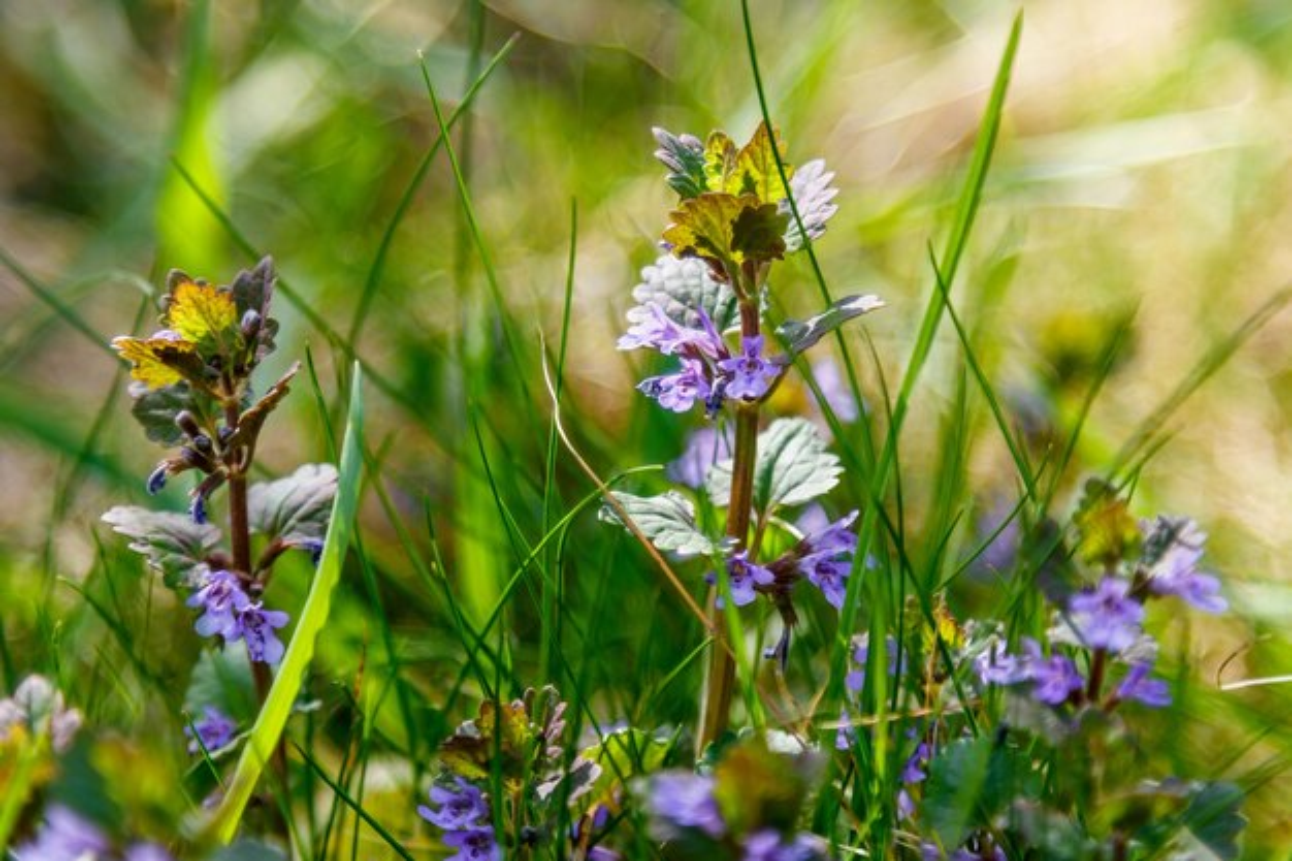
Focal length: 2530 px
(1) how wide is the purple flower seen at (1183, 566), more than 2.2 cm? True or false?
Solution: false
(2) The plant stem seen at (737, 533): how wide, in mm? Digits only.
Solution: 3
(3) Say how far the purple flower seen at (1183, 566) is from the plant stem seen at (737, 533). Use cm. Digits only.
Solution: 8.7
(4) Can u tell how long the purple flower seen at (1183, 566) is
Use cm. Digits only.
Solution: 1.7
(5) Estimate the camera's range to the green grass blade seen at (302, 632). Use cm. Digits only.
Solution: 45.1
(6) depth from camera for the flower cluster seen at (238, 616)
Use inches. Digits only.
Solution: 17.9
